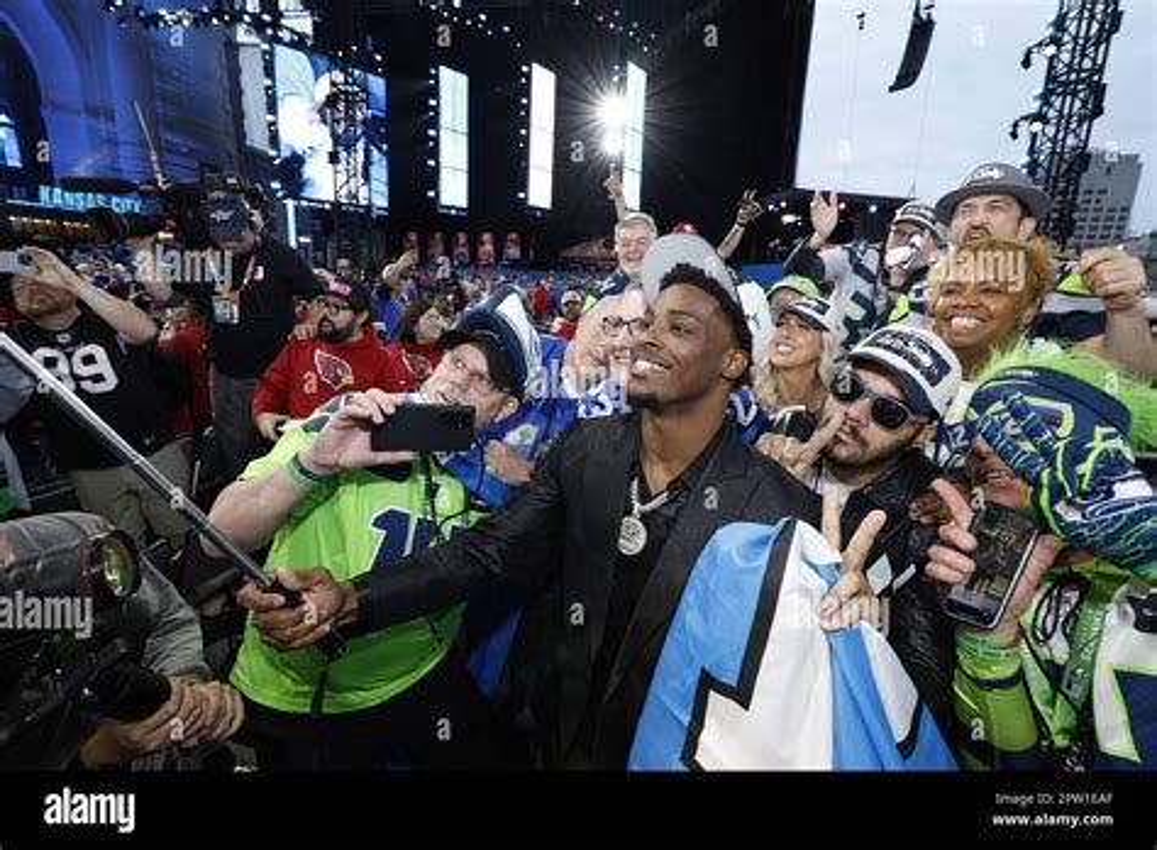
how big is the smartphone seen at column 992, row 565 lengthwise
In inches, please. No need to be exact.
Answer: 6
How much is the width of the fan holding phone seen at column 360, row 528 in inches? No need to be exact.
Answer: 17
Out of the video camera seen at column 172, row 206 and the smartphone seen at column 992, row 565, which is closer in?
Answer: smartphone
